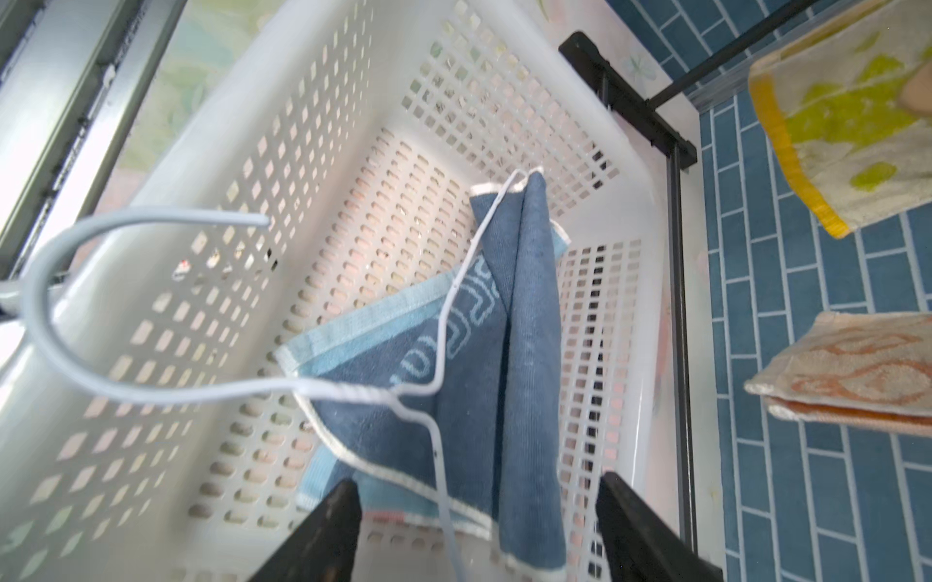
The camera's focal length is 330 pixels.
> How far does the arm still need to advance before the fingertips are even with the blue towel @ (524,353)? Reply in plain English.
Approx. 12.0cm.
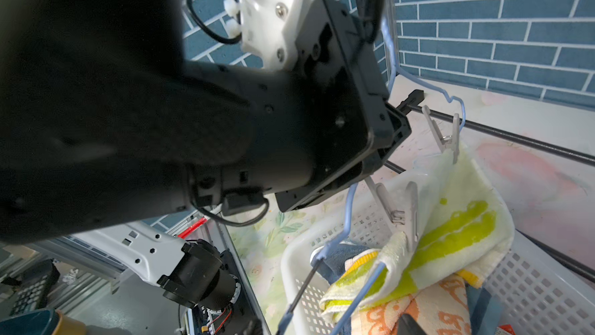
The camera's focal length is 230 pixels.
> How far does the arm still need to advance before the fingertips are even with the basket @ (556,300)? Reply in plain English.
Approx. 9.5cm.
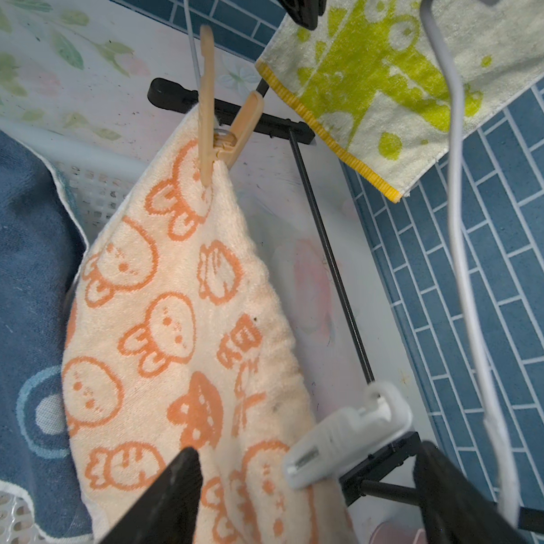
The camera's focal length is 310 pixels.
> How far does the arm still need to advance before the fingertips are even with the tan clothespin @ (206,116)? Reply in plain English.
Approx. 16.9cm.
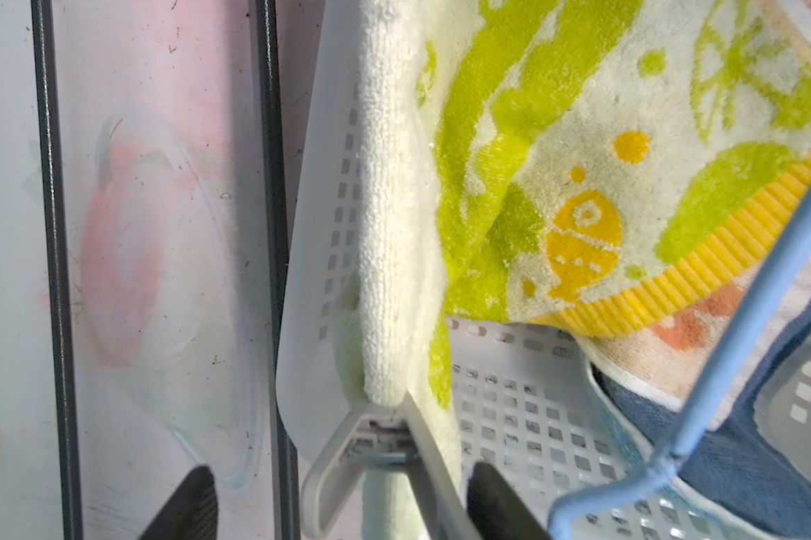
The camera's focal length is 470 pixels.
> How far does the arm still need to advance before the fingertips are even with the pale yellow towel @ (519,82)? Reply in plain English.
Approx. 13.3cm.
